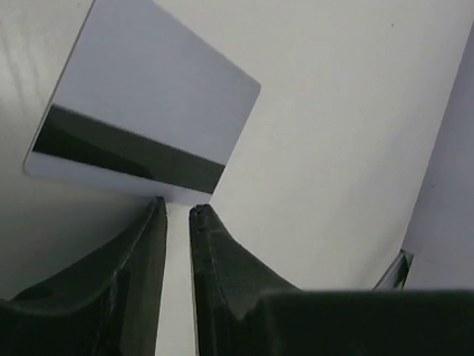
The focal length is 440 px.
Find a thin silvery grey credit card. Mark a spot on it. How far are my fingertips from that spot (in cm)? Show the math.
Where the fingertips would meet: at (172, 211), depth ≈ 14.9 cm
Thin silvery grey credit card: at (150, 108), depth ≈ 12.4 cm
Ahead = object depth − fingertip depth = 12.4 − 14.9 = -2.5 cm
Right of the fingertips ≈ -0.5 cm
Down from the fingertips ≈ -3.2 cm
Distance = √(ahead² + right² + down²) = √((-2.5)² + (-0.5)² + (-3.2)²) = 4.1 cm
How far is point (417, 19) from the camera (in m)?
0.260
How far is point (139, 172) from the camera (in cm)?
13.1
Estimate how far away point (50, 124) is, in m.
0.102
